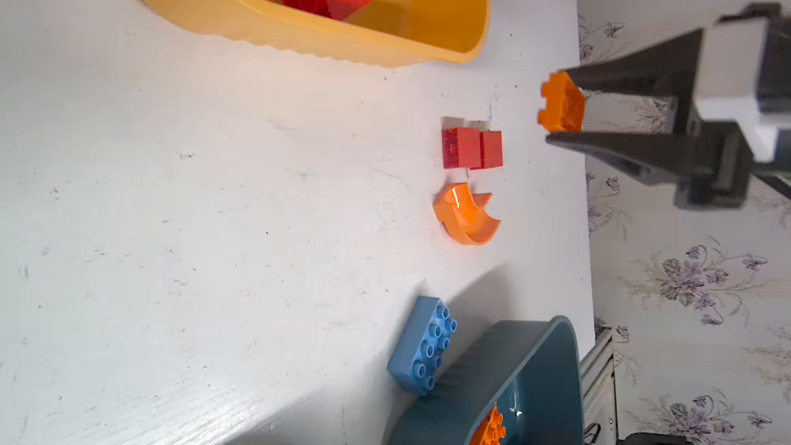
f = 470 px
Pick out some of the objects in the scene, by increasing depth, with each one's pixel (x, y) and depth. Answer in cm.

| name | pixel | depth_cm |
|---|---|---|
| blue toy brick | [415, 362] | 33.8 |
| red toy brick | [461, 146] | 39.1 |
| orange curved toy block | [463, 213] | 39.8 |
| red toy brick | [491, 141] | 42.7 |

